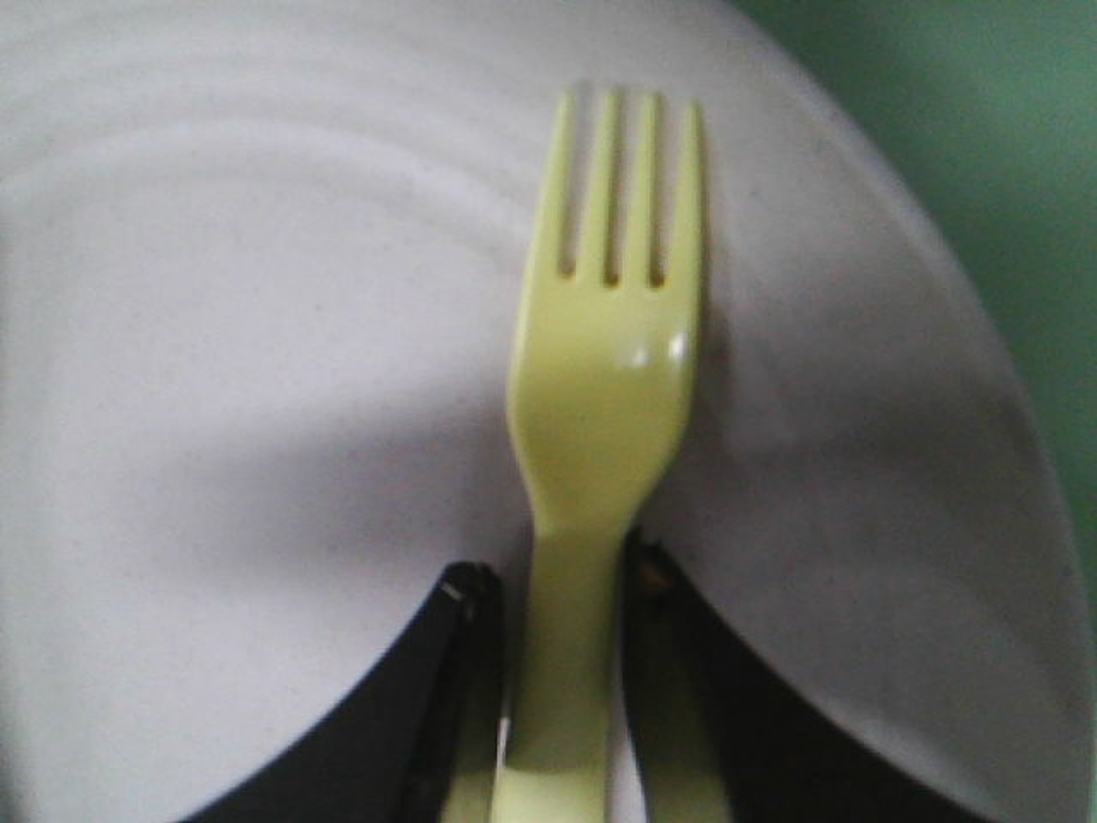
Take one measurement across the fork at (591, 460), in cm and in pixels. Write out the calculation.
Actual size ≈ 2.0 cm
Opposite edges: (516, 450), (664, 471)
Size in the image = √((664 − 516)² + (471 − 450)²) = 149 px
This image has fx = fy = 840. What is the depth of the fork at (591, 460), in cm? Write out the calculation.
Depth = focal length × actual size ÷ size in the image = 840 × 2.0 ÷ 149 = 11.3 cm
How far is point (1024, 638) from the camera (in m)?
0.117
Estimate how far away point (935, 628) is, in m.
0.118
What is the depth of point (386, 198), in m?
0.122
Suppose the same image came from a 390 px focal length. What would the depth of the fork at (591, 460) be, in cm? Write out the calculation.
Depth = focal length × actual size ÷ size in the image = 390 × 2.0 ÷ 149 = 5.2 cm
